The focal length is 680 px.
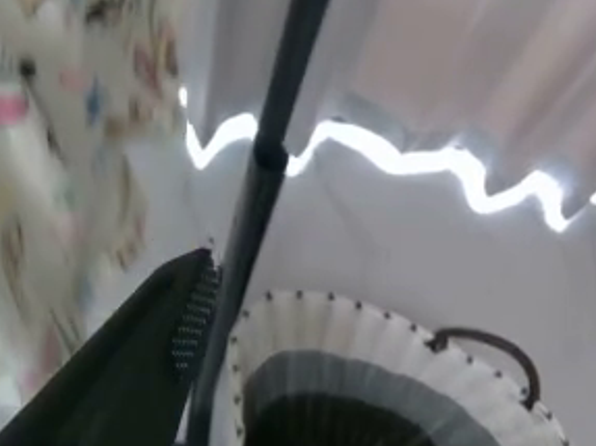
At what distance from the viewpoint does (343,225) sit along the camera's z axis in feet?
4.553

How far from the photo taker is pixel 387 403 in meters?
0.968

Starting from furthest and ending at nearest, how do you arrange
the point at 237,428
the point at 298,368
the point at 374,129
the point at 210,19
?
the point at 374,129
the point at 210,19
the point at 298,368
the point at 237,428

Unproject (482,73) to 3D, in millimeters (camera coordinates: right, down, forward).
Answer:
(351, -284, 1257)

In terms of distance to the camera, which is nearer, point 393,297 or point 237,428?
point 237,428

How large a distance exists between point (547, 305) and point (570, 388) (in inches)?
7.29

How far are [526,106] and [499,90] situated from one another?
0.234ft

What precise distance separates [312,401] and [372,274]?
0.391m

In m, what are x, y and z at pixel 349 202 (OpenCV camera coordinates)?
(0.113, -0.043, 1.414)

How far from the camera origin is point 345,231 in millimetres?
1383

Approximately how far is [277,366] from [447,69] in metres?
0.681

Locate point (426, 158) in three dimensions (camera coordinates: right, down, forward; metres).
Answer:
(0.289, -0.144, 1.488)

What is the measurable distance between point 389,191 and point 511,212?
288 mm

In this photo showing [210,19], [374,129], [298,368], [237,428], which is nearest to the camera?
[237,428]

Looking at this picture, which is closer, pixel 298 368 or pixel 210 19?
pixel 298 368

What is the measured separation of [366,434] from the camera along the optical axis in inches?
40.98

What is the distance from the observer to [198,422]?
107.1 centimetres

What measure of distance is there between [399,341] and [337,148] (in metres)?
0.728

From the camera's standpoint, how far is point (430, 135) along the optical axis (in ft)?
4.733

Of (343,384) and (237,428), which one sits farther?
(343,384)

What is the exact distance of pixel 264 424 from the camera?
3.299 feet

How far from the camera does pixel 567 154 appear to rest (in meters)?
1.406

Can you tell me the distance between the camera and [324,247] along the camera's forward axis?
53.28 inches
